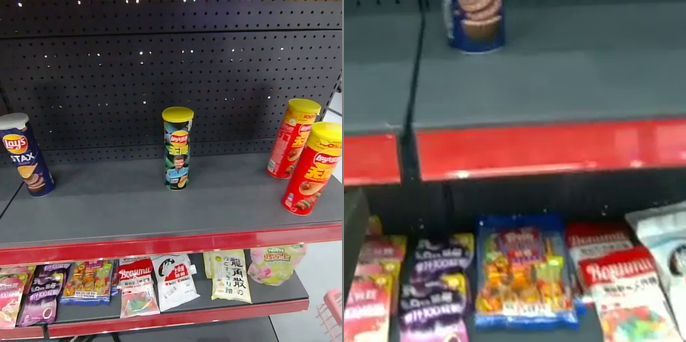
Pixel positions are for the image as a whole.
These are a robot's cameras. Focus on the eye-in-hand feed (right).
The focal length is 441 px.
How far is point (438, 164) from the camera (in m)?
0.367
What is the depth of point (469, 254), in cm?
75.9
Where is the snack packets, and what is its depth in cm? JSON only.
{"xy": [522, 274], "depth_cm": 71.6}
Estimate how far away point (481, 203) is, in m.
0.811
